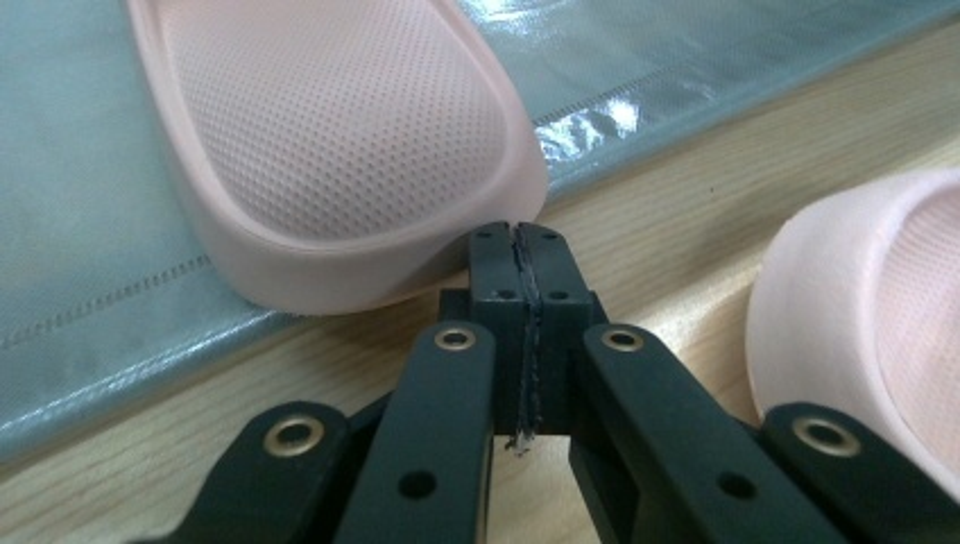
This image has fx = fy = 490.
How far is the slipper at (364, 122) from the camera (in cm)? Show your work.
Actual span ≈ 8.2 cm
Edges: (175, 175), (509, 83)
Span in the image = √((509 − 175)² + (175 − 83)²) = 346 px
Distance from the camera = focal length × actual span / span in the image = 490 × 8.2 / 346 = 11.6 cm
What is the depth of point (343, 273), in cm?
10.6
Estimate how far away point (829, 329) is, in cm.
9.0
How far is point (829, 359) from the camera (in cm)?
8.9
